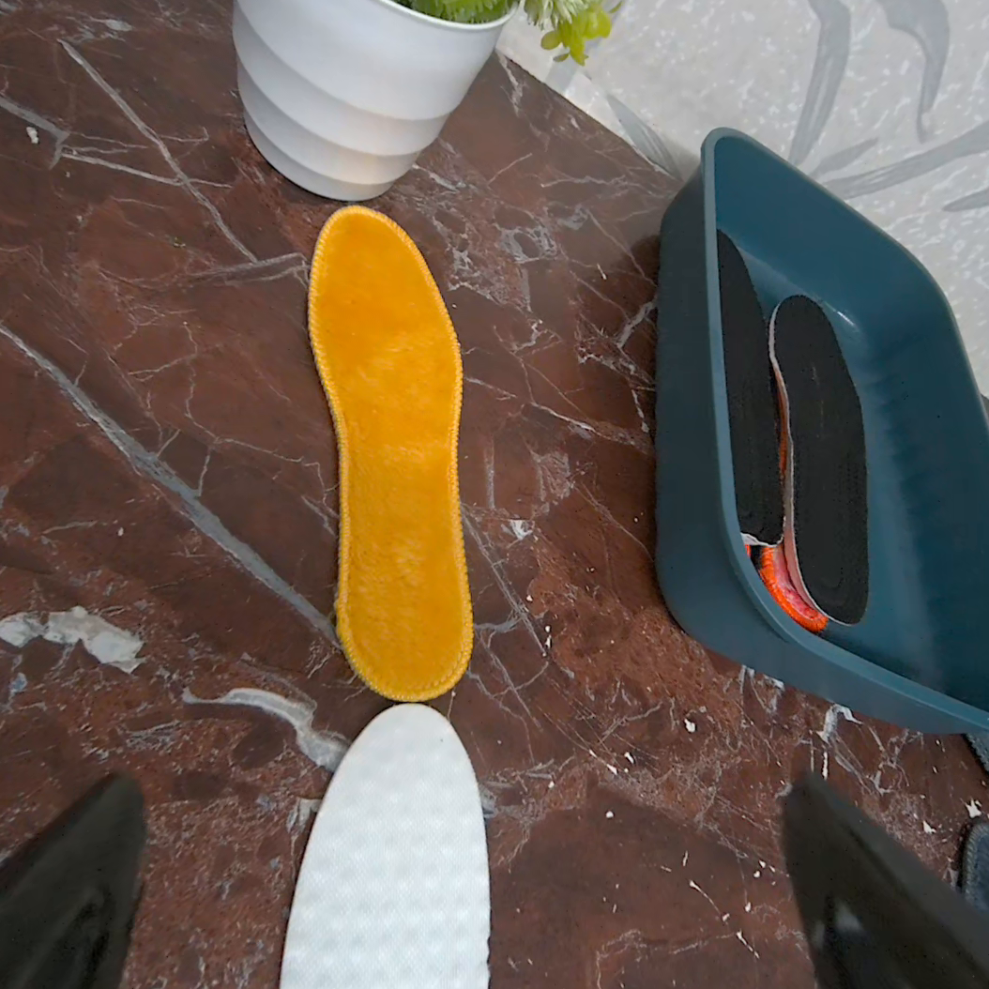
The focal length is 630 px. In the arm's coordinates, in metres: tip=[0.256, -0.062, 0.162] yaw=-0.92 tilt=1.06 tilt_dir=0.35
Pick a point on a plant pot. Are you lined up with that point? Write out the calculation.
Plant pot: at (357, 74)
Going straight down, the gripper lands at: (260, 823)
Gap right in the picture ≈ -0.017 m, after correcting for the viewing angle (in raw pixels, the point is right of the landing spot)
Gap up in the picture ≈ 0.262 m
Picture right, in the arm's axes = (cos(yaw), sin(yaw)) = (cos(-0.92), sin(-0.92)) = (0.606, -0.796)
Picture up, in the arm's axes = (-sin(yaw), cos(yaw)) = (0.796, 0.606)
Move = gap right * picture right + gap up * picture up = -0.017 * (0.606, -0.796) + 0.262 * (0.796, 0.606) = (0.198, 0.172) m
Goal = tip + move = (0.256, -0.062) + (0.198, 0.172) = (0.454, 0.110) m
Distance to move = sqrt(0.198^2 + 0.172^2) = 0.262 m
Lined up (within 0.02 m)? 0.262 >= 0.02, so no
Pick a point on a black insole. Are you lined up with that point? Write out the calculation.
Black insole: at (826, 496)
Going straight down, the gripper lands at: (260, 823)
Gap right in the picture ≈ 0.297 m
Gap up in the picture ≈ 0.159 m
Picture right, in the arm's axes = (cos(yaw), sin(yaw)) = (cos(-0.92), sin(-0.92)) = (0.606, -0.796)
Picture up, in the arm's axes = (-sin(yaw), cos(yaw)) = (0.796, 0.606)
Move = gap right * picture right + gap up * picture up = 0.297 * (0.606, -0.796) + 0.159 * (0.796, 0.606) = (0.307, -0.140) m
Goal = tip + move = (0.256, -0.062) + (0.307, -0.140) = (0.563, -0.202) m
Distance to move = sqrt(0.307^2 + (-0.140)^2) = 0.337 m
Lined up (within 0.02 m)? 0.337 >= 0.02, so no
